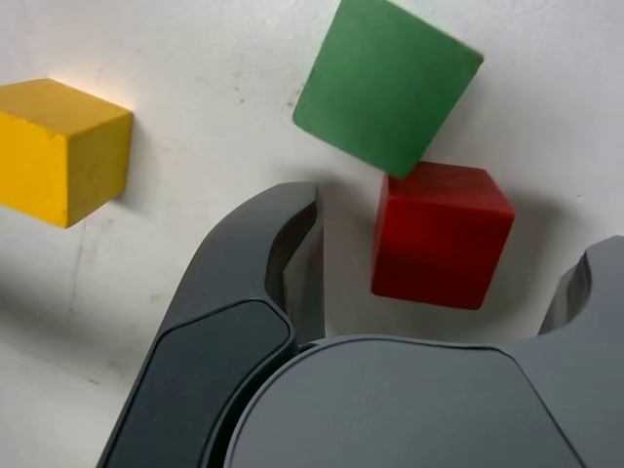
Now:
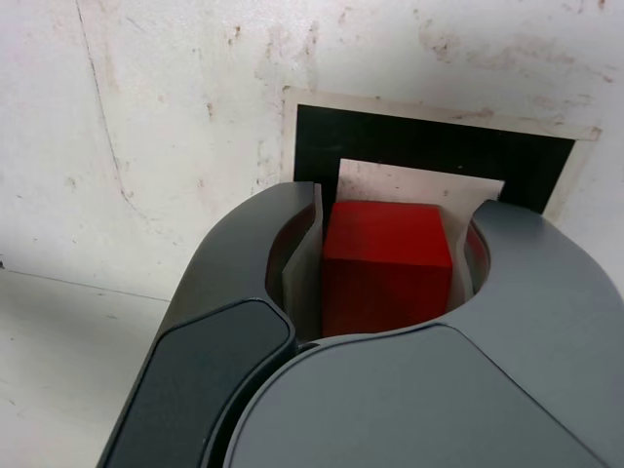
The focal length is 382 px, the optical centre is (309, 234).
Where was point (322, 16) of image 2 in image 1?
hidden
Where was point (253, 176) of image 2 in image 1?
hidden
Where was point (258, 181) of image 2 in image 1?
hidden
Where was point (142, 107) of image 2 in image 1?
[123, 279]
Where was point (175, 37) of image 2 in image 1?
[159, 262]
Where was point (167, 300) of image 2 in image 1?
[92, 370]
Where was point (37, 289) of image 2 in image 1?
out of view
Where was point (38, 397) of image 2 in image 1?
out of view
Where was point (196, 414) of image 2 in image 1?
on the gripper
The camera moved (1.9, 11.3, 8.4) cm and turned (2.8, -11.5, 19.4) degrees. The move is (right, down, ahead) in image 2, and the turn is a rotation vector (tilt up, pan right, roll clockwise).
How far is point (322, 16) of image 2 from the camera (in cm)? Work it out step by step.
In image 1: hidden, so can't triangulate
Depth by eye ≈ 12.0 cm
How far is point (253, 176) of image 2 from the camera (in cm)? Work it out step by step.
In image 1: hidden, so can't triangulate
Depth by eye ≈ 15.5 cm
